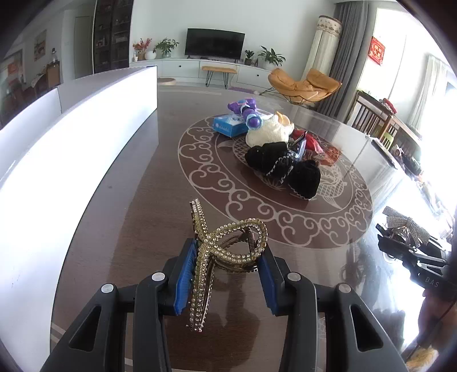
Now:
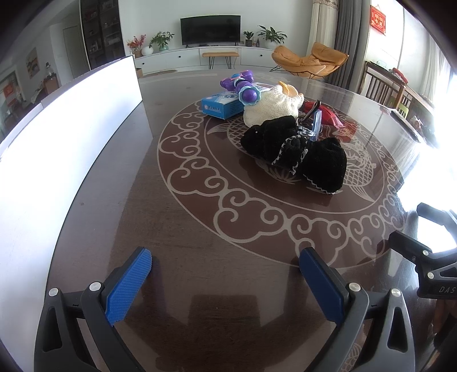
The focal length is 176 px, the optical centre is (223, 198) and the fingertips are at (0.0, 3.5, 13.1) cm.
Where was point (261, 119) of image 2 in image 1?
[260, 141]
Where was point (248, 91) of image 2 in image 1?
[254, 118]
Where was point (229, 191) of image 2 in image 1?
[235, 190]
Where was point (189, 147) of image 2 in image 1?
[204, 155]
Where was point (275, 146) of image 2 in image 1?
[271, 162]
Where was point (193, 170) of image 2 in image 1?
[209, 173]
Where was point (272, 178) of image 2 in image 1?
[265, 185]
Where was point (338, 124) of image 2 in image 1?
[319, 149]
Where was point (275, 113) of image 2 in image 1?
[271, 138]
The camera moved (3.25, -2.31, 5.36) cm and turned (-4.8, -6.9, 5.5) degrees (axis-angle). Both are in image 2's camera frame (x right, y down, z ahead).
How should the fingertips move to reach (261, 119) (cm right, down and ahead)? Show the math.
Match in image 1: (260, 141)
Lens distortion: too large to triangulate
Depth ~ 18.1 cm
Right of the camera ~ 4.2 cm
Down from the camera ~ -8.9 cm
From the fingertips = (right, down, depth) - fingertips = (4.2, -8.9, 18.1) - (0.0, 3.5, 13.1) = (4.2, -12.4, 5.0) cm
Between the fingers? no
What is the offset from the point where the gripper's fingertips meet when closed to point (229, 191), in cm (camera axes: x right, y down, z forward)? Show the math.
Match in image 1: (235, 190)
Lens distortion: small
Without the rotation = (235, 190) rotated by (4.8, 6.9, -5.5) degrees = (255, 173)
Disparity in x = 255 - 229 = 26 px
Pixels from centre = 255 - 223 = 32 px
Depth = (focal length * move right - pixels from centre * move ahead) / disparity = (176 * 3.25 - 32 * 5.36) / 26 = (572 - 171.52) / 26 = 400.48 / 26 = 15.4 cm
Right of the camera = (x - centre x) * depth / focal length = (229 - 223) * 15.4 / 176 = 0.5 cm
Down from the camera = (y - centre y) * depth / focal length = (191 - 198) * 15.4 / 176 = -0.6 cm
From the fingertips = (right, down, depth) - fingertips = (0.5, -0.6, 15.4) - (0.0, 3.5, 13.1) = (0.5, -4.1, 2.3) cm
Between the fingers? no
